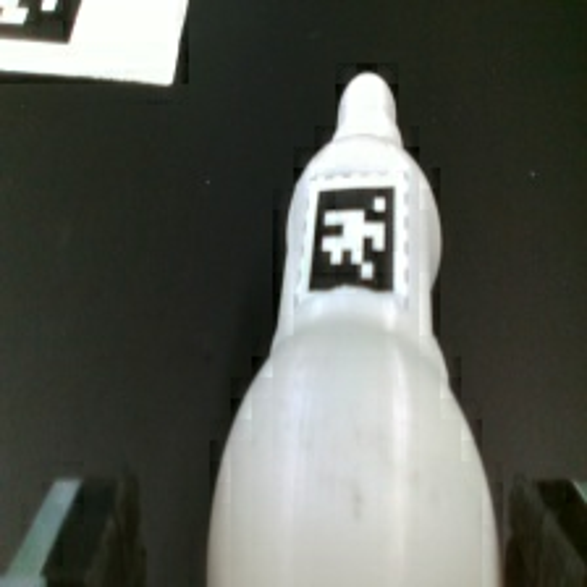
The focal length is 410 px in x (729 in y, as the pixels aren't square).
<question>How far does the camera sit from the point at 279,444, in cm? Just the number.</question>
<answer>6.4</answer>
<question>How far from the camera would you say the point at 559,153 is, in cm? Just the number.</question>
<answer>16.5</answer>
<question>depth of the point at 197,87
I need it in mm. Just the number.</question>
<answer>177</answer>
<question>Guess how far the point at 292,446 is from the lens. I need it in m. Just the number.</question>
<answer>0.066</answer>
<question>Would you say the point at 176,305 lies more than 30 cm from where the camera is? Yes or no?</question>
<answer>no</answer>
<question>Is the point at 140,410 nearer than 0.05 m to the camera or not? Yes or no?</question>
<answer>no</answer>
